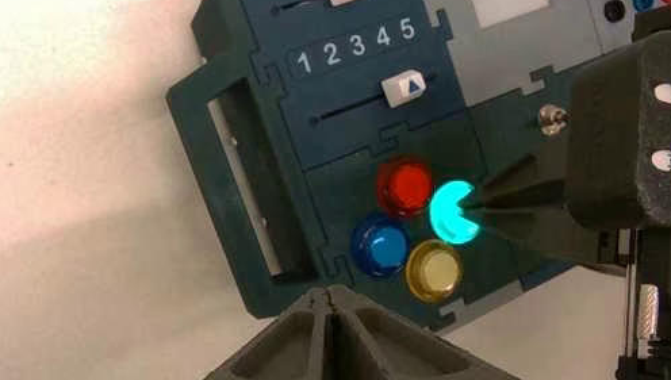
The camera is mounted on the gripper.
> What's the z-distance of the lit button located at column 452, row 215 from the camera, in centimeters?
Depth: 31.3 cm.
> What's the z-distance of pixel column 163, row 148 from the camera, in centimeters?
33.1 cm from the camera.
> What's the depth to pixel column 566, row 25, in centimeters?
It's 34.9 cm away.
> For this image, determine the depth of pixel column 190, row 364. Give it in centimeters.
34.7 cm, roughly.
